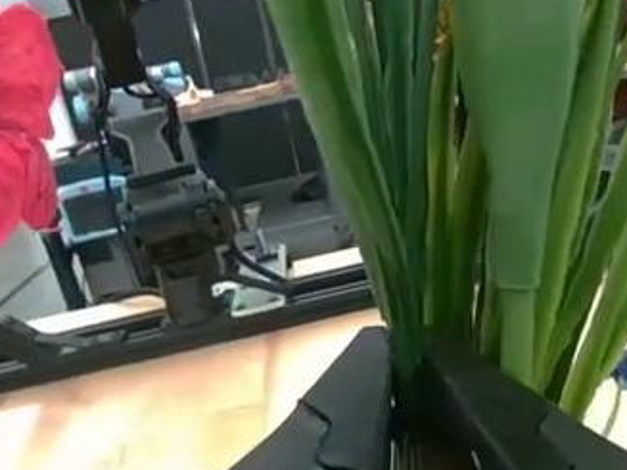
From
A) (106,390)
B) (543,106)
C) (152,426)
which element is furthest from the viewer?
(106,390)

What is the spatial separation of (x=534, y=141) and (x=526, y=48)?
0.044 ft

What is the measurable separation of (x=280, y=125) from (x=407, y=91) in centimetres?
318.7

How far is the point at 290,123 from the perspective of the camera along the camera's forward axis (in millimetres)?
3231

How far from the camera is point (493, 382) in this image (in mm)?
80

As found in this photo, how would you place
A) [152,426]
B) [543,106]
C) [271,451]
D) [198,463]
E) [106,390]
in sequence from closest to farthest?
[271,451], [543,106], [198,463], [152,426], [106,390]

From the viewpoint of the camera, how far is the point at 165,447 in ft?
1.40

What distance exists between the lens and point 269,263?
2.206 ft

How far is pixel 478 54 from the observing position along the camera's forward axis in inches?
3.44

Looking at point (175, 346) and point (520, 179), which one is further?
point (175, 346)

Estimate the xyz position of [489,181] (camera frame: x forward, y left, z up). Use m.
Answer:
(0.094, -0.027, 0.008)

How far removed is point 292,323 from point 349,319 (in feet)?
0.18

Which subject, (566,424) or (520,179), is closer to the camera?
(566,424)

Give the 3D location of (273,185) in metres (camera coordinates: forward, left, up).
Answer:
(3.261, 0.204, 0.260)

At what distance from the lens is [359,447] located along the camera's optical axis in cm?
6.3

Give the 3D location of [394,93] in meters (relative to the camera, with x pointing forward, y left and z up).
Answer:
(0.089, -0.012, 0.020)

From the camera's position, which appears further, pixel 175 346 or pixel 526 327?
pixel 175 346

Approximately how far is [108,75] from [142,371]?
262mm

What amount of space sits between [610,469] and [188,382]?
0.48 metres

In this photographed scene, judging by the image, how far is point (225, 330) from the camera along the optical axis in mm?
572

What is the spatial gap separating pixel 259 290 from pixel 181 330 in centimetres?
8.5

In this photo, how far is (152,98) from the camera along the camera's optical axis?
0.57m

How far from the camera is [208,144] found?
3106 mm
